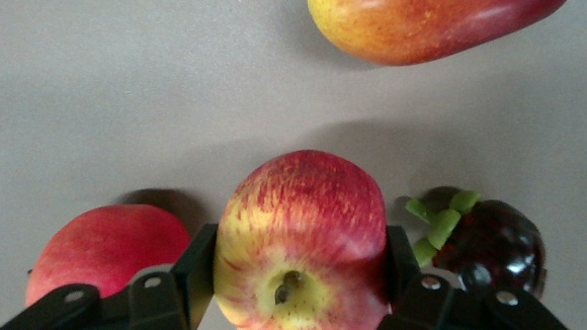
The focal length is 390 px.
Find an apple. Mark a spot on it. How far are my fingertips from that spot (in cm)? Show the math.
Where the fingertips would meet: at (302, 255), depth ≈ 16.4 cm
Apple: at (300, 274), depth ≈ 13.5 cm
Ahead = object depth - fingertip depth = 13.5 - 16.4 = -2.9 cm
Right of the fingertips ≈ 0.1 cm
Down from the fingertips ≈ -0.4 cm
Distance = √(ahead² + right² + down²) = √((-2.9)² + 0.1² + (-0.4)²) = 2.9 cm
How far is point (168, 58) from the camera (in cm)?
22.3
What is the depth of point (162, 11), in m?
0.218
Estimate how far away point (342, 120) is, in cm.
22.6
